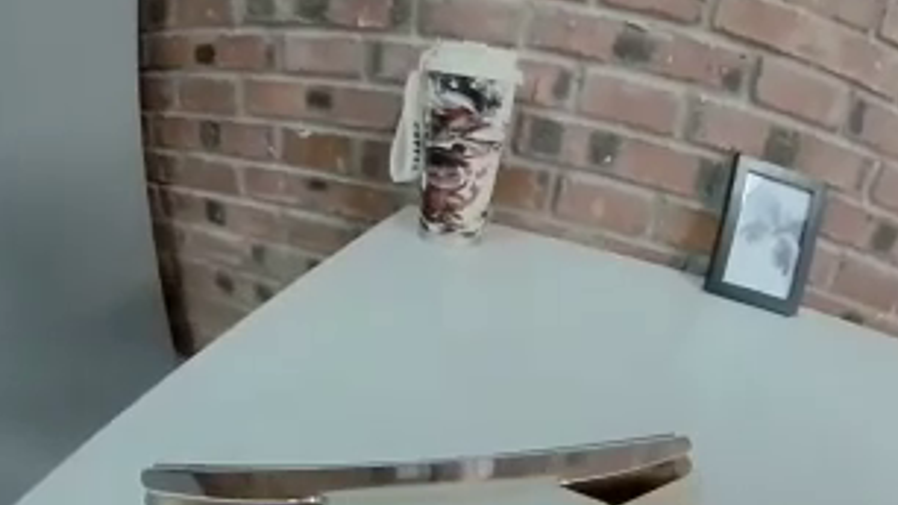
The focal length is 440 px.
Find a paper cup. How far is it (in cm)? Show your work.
Pixel: (456, 142)
Edge pixels: (429, 231), (473, 46)
Apparent span = sqrt((473 - 429)^2 + (231 - 46)^2) = 190 px
Actual span: about 17.4 cm
Distance from the camera = focal length * actual span / apparent span = 440 * 17.4 / 190 = 40.3 cm
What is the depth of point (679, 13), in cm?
36.6
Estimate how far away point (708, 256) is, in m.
0.47
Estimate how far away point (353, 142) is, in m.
0.52
